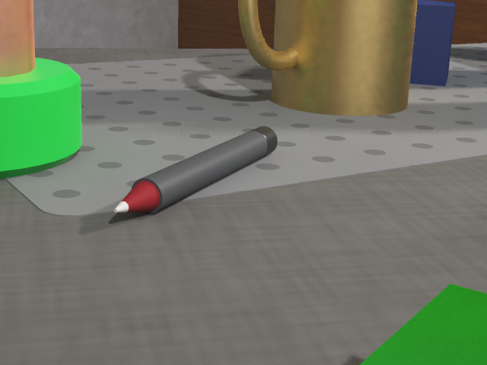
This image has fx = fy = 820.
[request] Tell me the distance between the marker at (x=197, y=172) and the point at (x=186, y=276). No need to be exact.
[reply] about 7 centimeters
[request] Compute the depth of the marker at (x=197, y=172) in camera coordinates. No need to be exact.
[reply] about 29 centimeters
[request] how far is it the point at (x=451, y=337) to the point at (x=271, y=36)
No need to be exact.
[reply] about 378 centimeters
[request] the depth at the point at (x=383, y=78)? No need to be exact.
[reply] about 43 centimeters
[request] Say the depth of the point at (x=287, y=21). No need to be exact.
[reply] about 44 centimeters
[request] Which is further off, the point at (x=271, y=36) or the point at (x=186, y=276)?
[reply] the point at (x=271, y=36)
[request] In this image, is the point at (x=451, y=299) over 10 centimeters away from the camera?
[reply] yes
